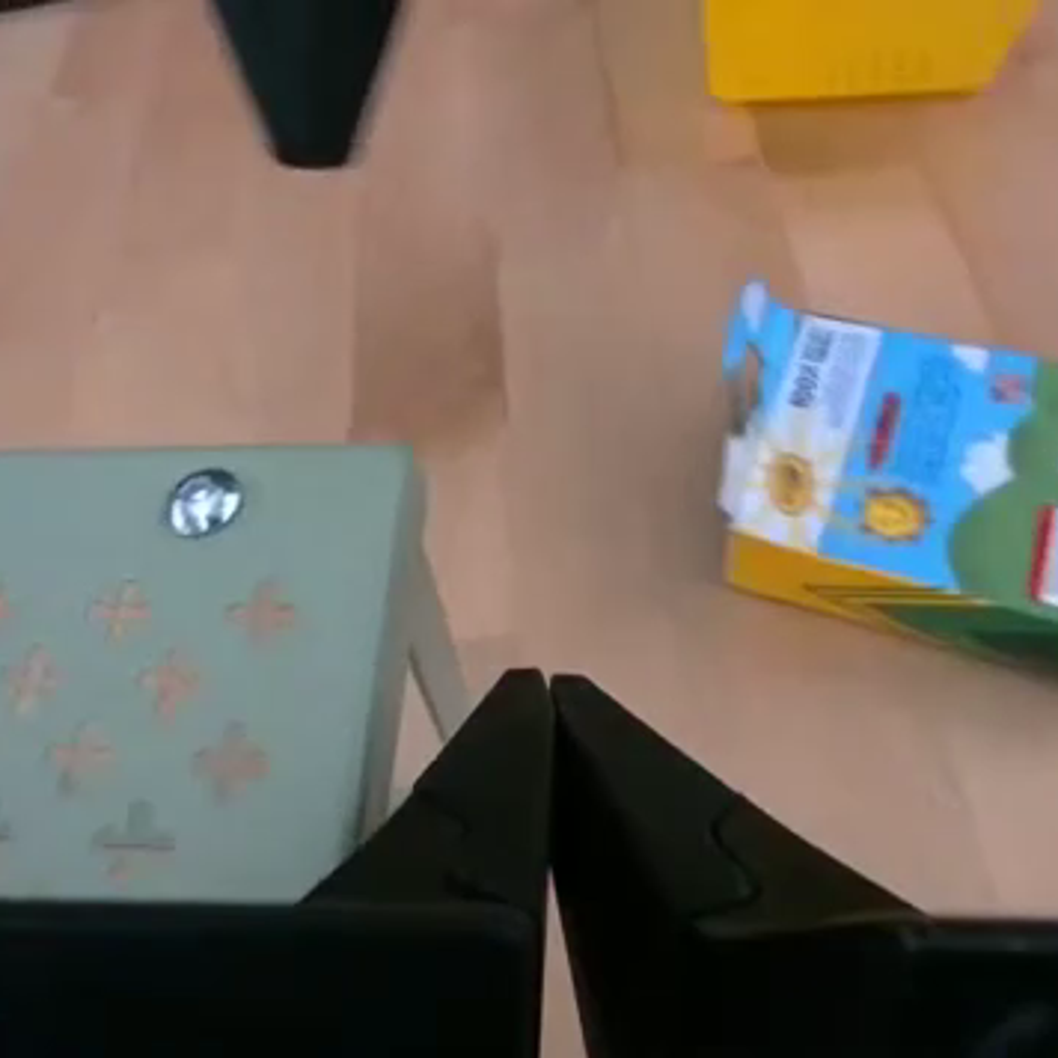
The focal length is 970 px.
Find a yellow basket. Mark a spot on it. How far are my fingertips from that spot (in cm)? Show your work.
Where the fingertips would meet: at (534, 710), depth ~ 11.0 cm
Yellow basket: at (797, 49), depth ~ 31.9 cm
Forward = object depth - fingertip depth = 31.9 - 11.0 = 20.9 cm
Right of the fingertips ~ 10.8 cm
Down from the fingertips ~ -18.4 cm
Straight-line distance = sqrt(forward**2 + right**2 + down**2) = sqrt(20.9**2 + 10.8**2 + (-18.4)**2) = 29.9 cm
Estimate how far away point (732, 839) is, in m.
0.067
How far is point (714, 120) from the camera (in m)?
0.344
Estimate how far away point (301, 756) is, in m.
0.089
